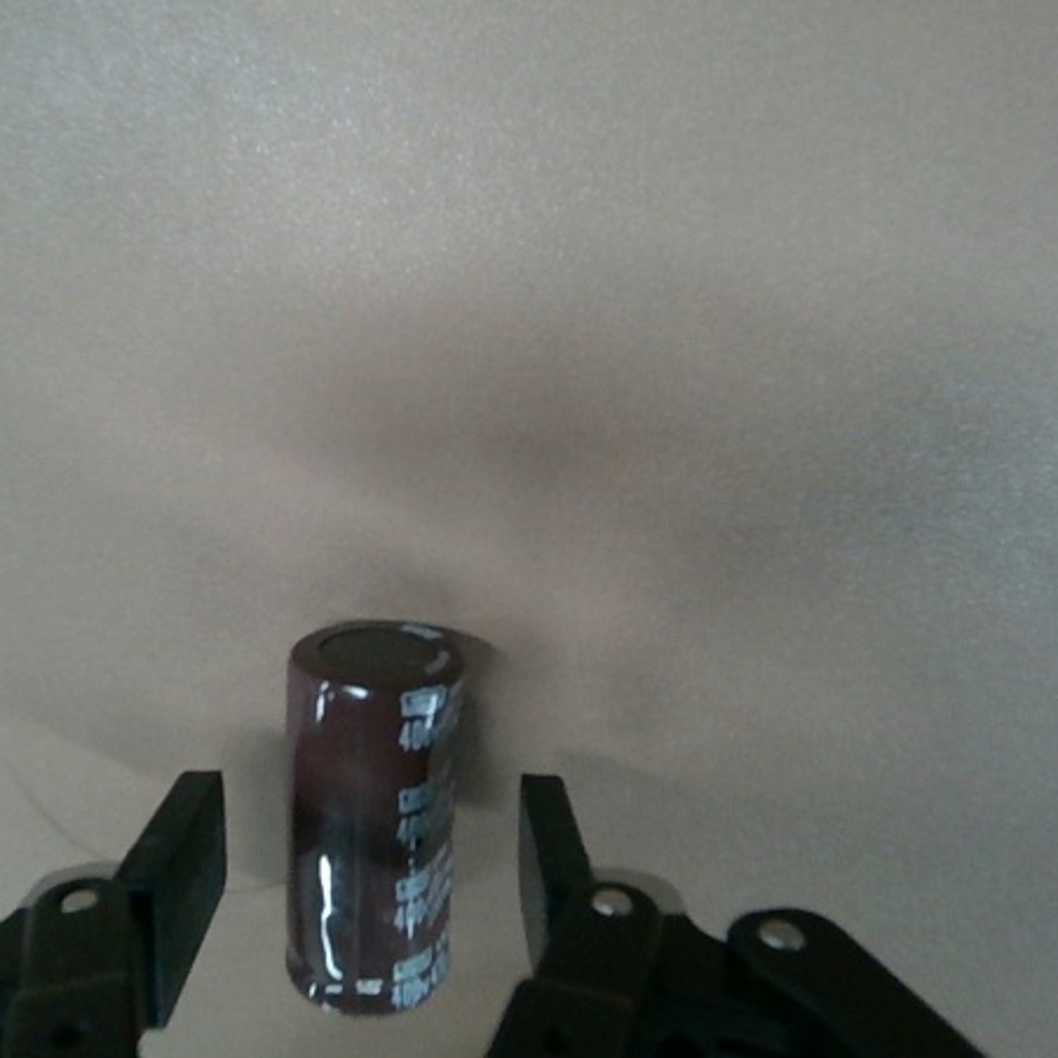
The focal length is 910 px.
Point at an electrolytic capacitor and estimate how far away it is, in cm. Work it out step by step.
Location: (378, 812)
Opposite edges: (376, 622), (376, 1014)
Apparent span = 1014 - 622 = 392 px
Actual span ≈ 6.5 cm
Distance from the camera = focal length × actual span / apparent span = 910 × 6.5 / 392 = 15.1 cm
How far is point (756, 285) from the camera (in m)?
0.145
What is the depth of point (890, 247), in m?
0.142
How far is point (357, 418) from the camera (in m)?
0.158
